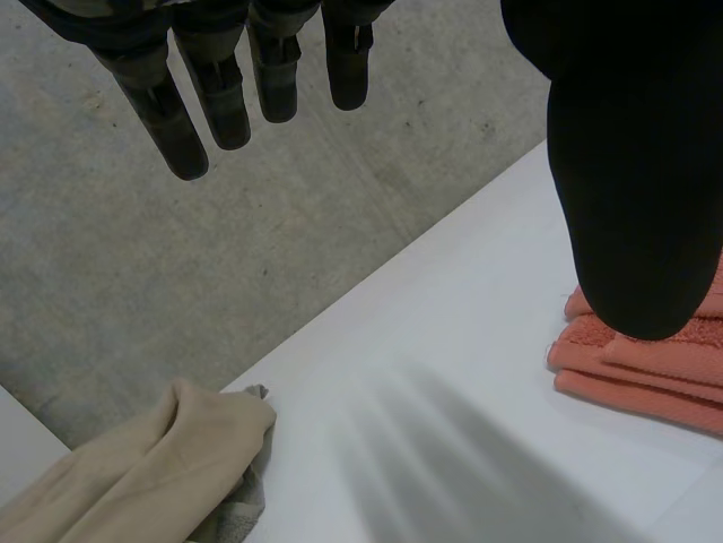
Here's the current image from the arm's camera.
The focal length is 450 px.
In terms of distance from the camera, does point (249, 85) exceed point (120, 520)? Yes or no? Yes.
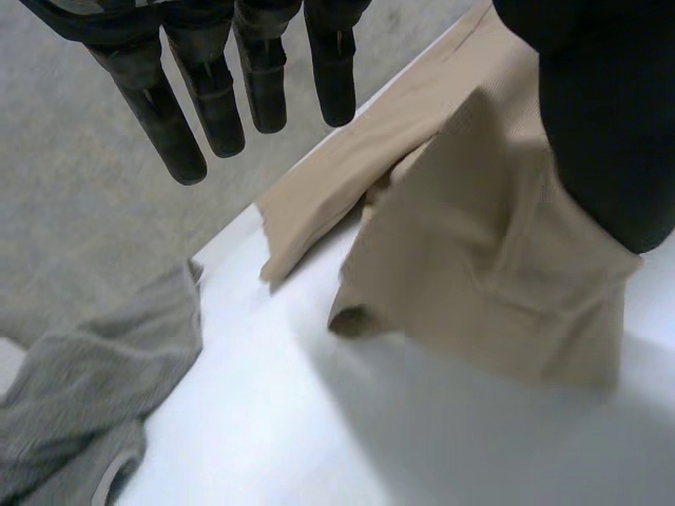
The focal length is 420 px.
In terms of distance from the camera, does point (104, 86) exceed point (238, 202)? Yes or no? No.
